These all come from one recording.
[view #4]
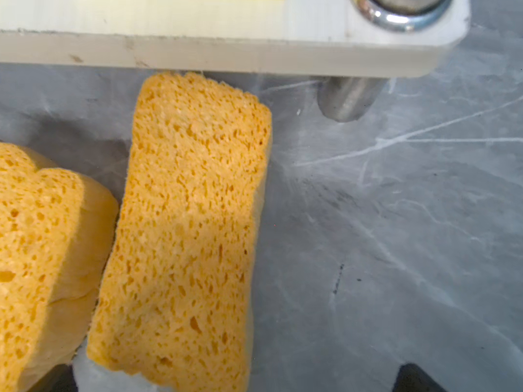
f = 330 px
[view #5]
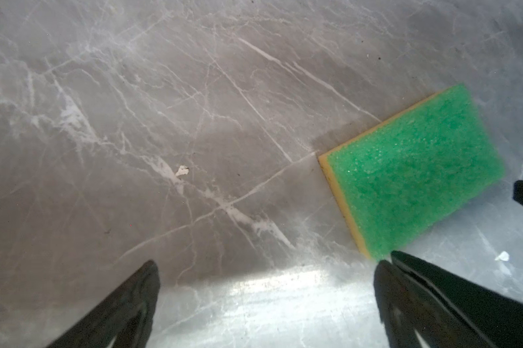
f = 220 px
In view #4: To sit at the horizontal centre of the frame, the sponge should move right.
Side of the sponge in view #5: right.
